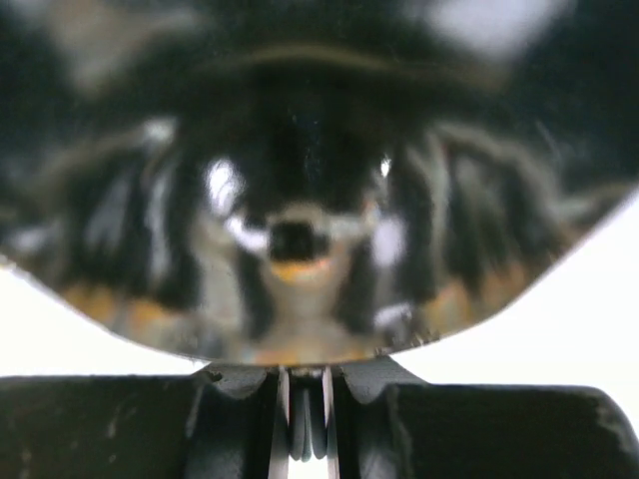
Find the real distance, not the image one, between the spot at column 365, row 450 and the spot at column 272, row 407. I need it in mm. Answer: 22 mm
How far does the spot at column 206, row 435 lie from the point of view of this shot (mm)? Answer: 42 mm
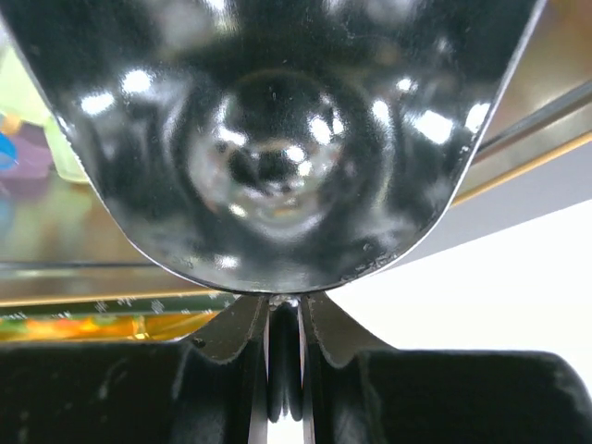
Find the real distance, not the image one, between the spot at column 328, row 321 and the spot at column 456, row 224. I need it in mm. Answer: 314 mm
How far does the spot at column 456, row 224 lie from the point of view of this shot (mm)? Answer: 362 mm
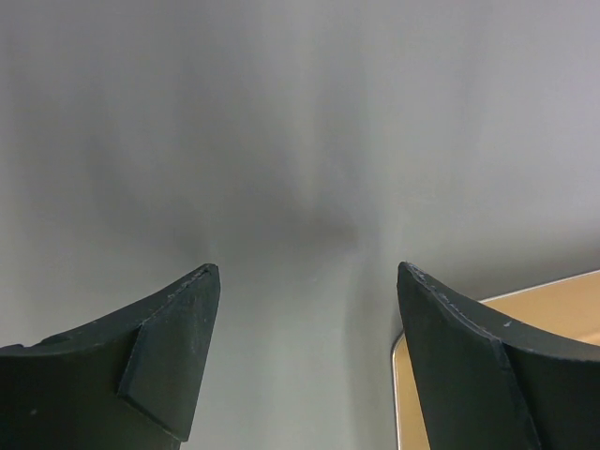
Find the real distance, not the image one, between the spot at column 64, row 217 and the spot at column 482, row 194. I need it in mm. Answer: 177 mm
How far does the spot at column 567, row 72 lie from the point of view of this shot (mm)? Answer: 167 mm
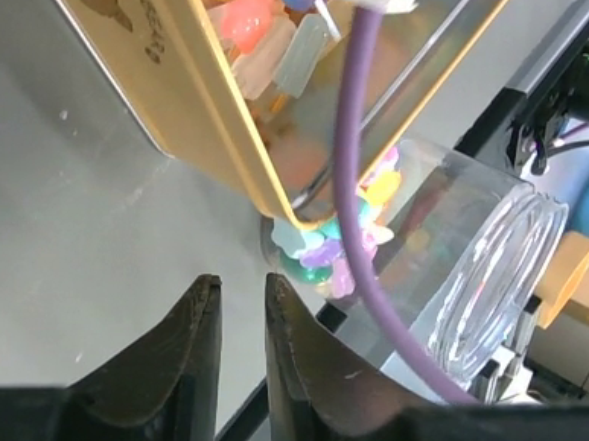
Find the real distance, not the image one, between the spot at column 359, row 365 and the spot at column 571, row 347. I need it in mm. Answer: 4923 mm
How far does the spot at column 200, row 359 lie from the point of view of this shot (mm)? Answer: 90 mm
